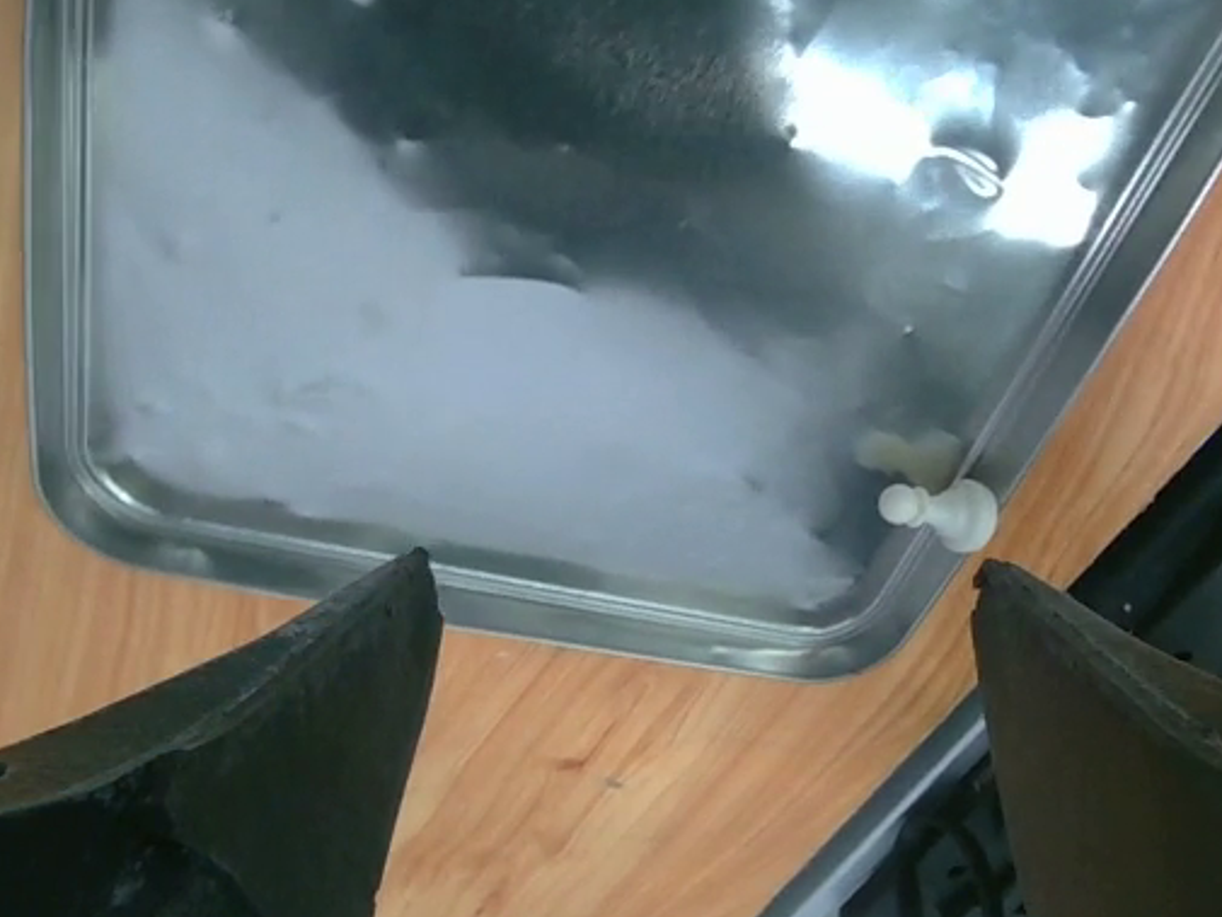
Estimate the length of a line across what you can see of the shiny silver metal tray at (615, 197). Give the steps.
True size ≈ 20.3 cm
Edges: (30, 270), (1150, 270)
Size in the image = 1150 - 30 = 1120 px
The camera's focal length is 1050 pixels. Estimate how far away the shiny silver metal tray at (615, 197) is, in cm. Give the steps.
Distance = focal length · true size / size in the image = 1050 · 20.3 / 1120 = 19.0 cm
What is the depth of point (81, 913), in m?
0.063
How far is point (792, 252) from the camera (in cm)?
19.4
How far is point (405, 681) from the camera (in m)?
0.131
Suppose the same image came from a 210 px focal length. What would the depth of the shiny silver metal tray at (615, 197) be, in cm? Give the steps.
Distance = focal length · true size / size in the image = 210 · 20.3 / 1120 = 3.8 cm
